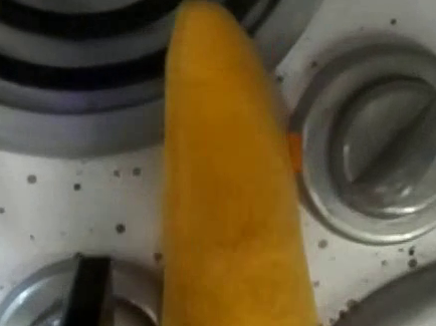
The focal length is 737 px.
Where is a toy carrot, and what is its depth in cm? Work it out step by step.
Location: (236, 238)
Opposite edges: (161, 231), (301, 223)
Span in pixels = √((301 − 161)² + (231 − 223)²) = 140 px
Actual span ≈ 3.1 cm
Depth = focal length × actual span / span in pixels = 737 × 3.1 / 140 = 16.3 cm
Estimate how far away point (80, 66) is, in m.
0.175
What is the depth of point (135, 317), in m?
0.188
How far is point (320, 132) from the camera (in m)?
0.187
